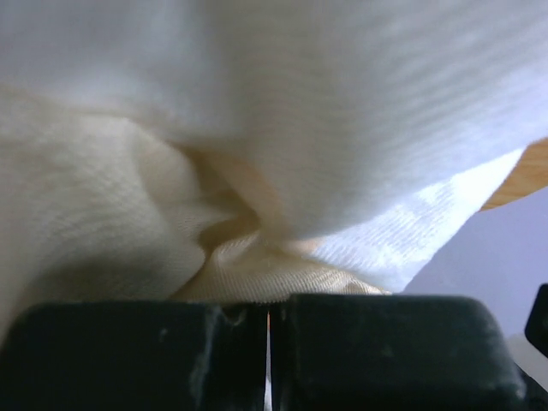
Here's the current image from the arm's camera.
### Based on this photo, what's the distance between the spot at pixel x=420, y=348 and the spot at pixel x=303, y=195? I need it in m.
approx. 0.044 m

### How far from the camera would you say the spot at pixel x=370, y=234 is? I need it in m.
approx. 0.084 m

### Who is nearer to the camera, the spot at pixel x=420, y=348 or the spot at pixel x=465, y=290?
the spot at pixel x=420, y=348

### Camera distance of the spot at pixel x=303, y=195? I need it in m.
approx. 0.072 m

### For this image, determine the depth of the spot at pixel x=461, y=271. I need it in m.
approx. 0.575 m

